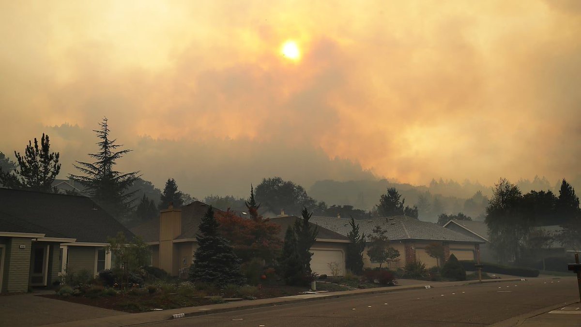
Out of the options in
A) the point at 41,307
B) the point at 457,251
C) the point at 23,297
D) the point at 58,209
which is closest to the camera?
the point at 41,307

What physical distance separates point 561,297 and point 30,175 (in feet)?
219

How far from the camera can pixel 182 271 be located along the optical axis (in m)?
40.4

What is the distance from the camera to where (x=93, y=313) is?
19812mm

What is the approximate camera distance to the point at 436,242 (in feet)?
177

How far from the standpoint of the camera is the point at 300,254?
1609 inches

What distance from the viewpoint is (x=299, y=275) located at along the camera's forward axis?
33.3 m

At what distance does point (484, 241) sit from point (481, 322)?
58.0 metres

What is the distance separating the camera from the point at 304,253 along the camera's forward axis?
4081 centimetres

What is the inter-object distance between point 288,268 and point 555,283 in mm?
21564

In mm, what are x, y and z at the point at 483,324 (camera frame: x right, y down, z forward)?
(5767, 4793, 14367)

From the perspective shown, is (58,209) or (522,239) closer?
(58,209)

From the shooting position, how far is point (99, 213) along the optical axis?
41.3 meters

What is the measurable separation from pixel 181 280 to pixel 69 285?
9.18 m

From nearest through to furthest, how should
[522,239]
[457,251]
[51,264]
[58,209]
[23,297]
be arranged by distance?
[23,297]
[51,264]
[58,209]
[457,251]
[522,239]

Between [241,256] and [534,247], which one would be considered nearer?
[241,256]

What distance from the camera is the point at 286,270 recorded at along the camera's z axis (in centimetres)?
3384

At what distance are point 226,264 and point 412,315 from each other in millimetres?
16856

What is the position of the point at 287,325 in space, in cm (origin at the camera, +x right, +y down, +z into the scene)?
(-10, 507, 1509)

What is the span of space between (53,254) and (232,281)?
11.9 metres

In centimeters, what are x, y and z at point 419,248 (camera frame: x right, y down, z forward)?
(1479, 977, 5525)

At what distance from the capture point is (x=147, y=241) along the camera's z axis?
46.6m

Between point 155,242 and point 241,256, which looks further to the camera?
point 155,242
